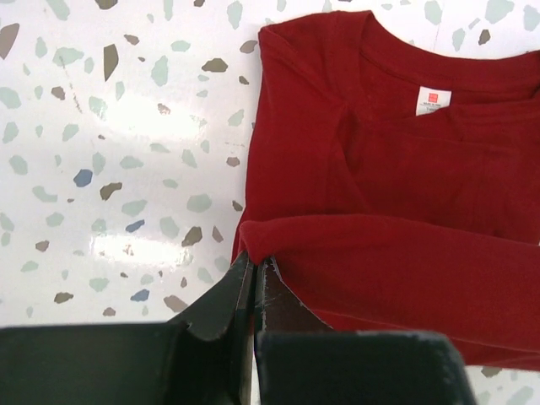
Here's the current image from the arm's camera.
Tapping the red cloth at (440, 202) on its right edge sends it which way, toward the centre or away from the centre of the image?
toward the centre
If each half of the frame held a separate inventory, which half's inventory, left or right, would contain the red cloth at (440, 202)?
right
